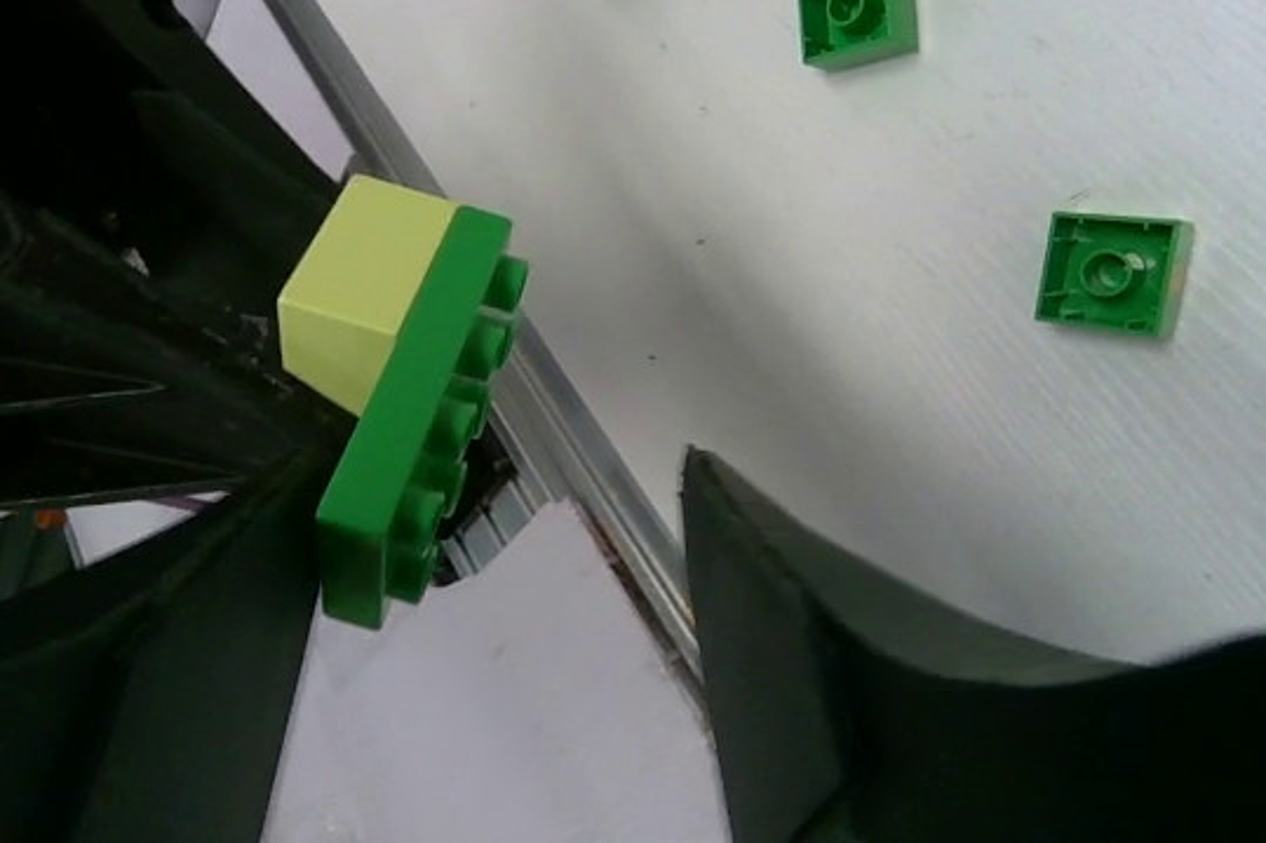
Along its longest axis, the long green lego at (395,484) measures 7 cm.
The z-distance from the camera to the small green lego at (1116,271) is 26 cm.
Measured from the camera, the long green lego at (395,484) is 12 cm away.
